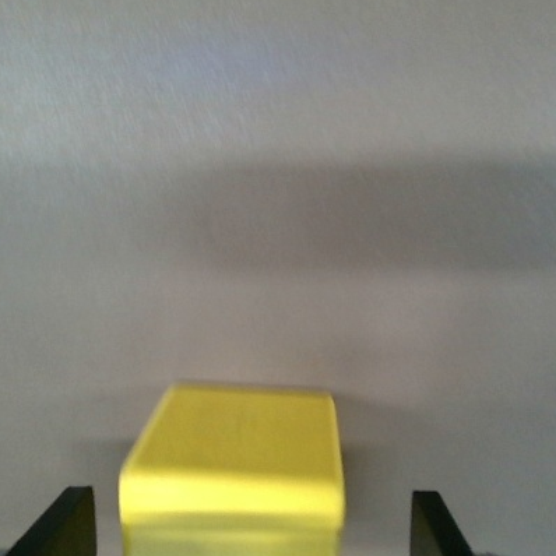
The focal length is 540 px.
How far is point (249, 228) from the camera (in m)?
0.149
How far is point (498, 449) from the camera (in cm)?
16.6
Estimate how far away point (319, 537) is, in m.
0.117
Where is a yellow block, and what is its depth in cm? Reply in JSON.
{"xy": [232, 474], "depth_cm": 11.9}
